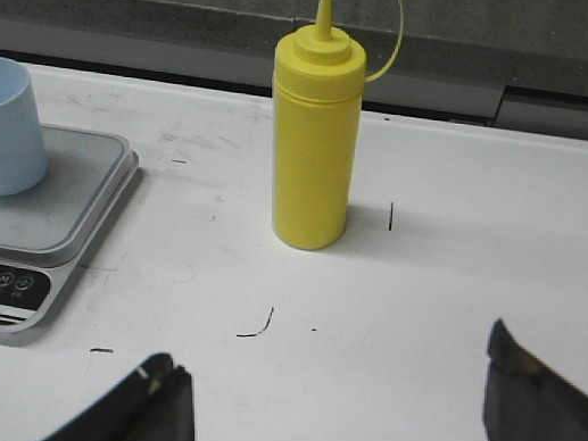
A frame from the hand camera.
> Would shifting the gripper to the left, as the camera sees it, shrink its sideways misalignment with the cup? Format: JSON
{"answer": "yes"}
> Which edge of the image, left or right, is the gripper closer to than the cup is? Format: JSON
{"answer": "right"}
